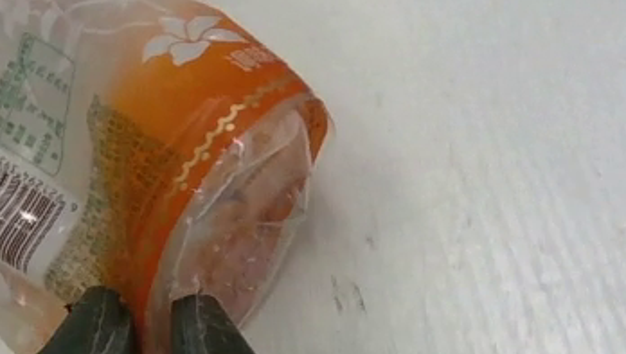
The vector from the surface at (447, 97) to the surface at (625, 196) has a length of 4.1 centimeters.
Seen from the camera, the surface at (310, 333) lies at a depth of 16.2 centimeters.
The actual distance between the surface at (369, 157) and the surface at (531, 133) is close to 3.3 centimeters.
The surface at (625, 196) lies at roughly 16.2 centimeters from the camera.
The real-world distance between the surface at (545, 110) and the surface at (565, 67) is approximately 1.1 centimeters.
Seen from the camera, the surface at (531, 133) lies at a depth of 17.1 centimeters.
